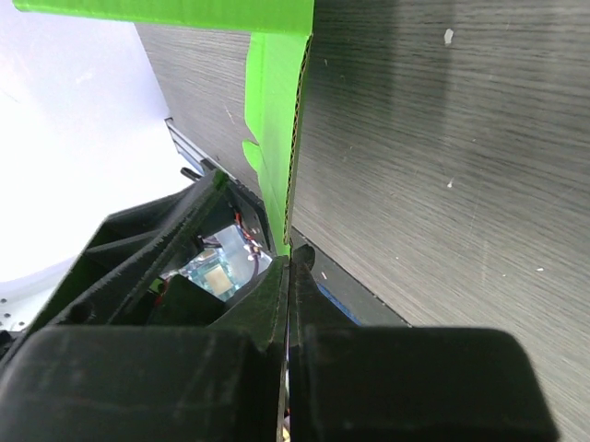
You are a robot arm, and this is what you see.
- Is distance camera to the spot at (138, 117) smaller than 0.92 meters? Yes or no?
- Yes
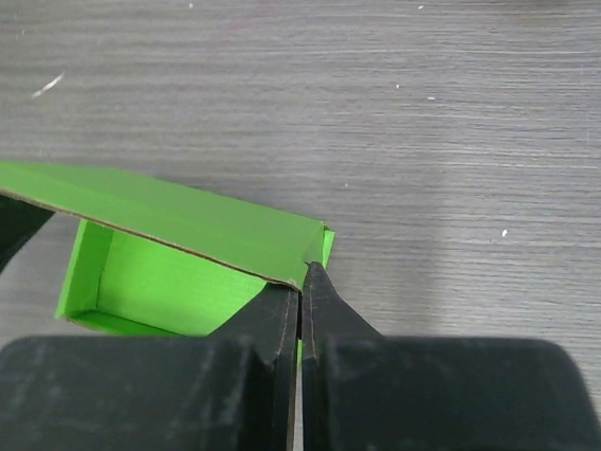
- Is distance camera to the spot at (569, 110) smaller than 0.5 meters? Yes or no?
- Yes
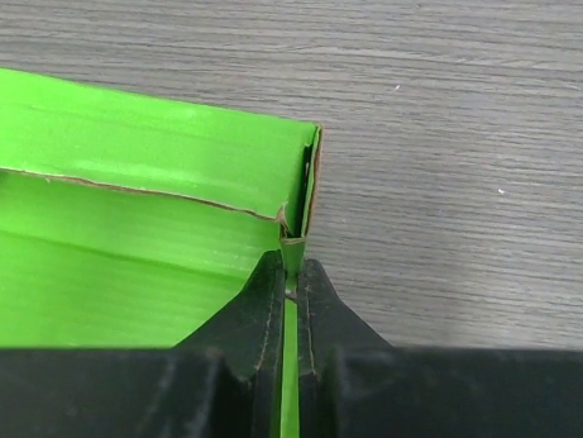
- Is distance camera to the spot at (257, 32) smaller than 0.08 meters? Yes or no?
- No
